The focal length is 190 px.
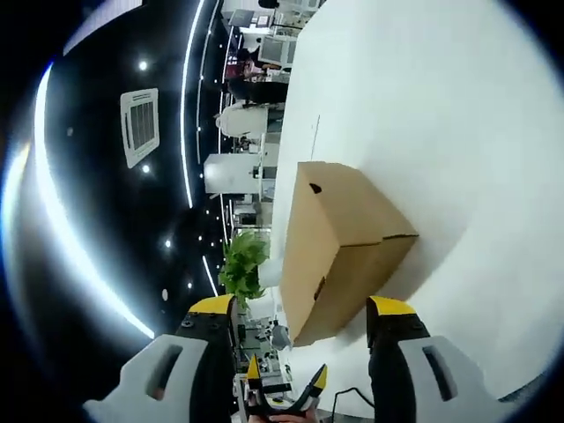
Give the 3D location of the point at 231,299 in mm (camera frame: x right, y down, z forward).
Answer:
(-39, 50, 99)

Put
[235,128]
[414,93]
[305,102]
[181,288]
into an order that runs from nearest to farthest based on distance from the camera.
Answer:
[414,93], [305,102], [235,128], [181,288]

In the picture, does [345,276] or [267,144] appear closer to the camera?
[345,276]

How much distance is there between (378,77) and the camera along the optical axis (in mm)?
181

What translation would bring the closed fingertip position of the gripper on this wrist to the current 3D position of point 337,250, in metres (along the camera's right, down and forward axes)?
(0.018, -0.030, 0.002)

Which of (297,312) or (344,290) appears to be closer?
(344,290)

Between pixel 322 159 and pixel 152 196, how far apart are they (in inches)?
131.10

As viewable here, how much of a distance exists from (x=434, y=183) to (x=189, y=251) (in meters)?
4.995

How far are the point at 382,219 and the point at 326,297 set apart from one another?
9.4cm

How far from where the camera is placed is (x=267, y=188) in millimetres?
5321

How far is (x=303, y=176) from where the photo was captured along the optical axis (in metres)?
0.219

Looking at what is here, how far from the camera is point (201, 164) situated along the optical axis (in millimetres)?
5200

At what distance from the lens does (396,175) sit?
0.182 metres

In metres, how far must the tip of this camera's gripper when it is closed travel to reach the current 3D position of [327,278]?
0.026

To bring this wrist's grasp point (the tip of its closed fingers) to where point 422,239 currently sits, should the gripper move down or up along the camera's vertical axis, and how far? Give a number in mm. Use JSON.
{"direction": "up", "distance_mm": 32}

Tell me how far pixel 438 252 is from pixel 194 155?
5.662 meters

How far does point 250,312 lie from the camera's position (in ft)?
4.700

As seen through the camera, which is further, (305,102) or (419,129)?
(305,102)

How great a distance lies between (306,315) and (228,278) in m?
0.681

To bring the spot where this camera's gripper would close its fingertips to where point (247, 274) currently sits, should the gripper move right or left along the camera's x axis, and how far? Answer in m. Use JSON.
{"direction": "left", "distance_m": 0.227}

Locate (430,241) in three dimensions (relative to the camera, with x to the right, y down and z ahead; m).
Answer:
(0.122, 0.024, 0.136)

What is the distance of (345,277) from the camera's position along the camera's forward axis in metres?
0.156

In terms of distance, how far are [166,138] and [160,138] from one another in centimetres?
23.9

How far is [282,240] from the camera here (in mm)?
932

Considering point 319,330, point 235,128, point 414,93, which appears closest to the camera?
point 414,93

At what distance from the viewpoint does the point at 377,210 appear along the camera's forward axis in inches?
6.88

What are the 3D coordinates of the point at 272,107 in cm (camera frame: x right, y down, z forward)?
(-35.1, -161.8, 245.4)
